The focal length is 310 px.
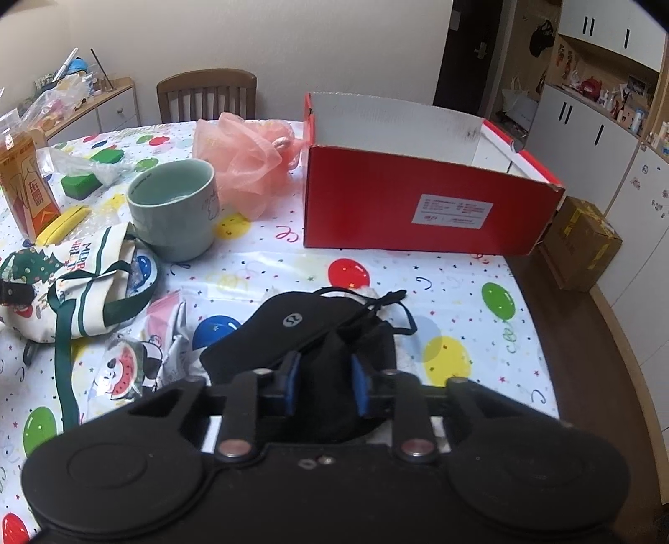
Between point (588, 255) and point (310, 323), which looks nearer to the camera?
point (310, 323)

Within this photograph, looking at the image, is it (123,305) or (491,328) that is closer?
(123,305)

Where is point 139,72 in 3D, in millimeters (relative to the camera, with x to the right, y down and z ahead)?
(-797, -905, 909)

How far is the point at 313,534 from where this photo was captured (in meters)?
0.04

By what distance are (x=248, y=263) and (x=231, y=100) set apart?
1.09 m

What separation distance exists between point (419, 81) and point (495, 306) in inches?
46.49

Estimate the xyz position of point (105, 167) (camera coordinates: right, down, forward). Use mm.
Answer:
(-329, -175, 351)

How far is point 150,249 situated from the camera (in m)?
0.27

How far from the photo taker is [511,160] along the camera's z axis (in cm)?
34.0

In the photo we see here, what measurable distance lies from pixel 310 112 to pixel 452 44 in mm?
2857

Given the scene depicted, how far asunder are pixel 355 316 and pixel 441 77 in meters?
3.03

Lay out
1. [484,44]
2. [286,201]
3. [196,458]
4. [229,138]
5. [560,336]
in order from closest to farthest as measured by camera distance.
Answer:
[196,458] < [229,138] < [286,201] < [560,336] < [484,44]

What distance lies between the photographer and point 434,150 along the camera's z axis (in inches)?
17.22

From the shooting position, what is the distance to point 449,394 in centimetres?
8.1

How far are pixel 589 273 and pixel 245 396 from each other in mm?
1937

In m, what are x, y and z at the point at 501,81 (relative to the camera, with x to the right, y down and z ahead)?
(1.626, -1.898, 2.099)

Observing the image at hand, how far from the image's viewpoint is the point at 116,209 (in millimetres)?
332

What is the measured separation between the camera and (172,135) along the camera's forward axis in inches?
19.90

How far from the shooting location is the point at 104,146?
487 mm

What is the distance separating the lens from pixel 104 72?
2.669 feet

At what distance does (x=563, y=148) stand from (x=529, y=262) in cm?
92.3

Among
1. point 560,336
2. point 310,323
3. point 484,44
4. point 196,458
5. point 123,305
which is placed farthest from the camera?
point 484,44
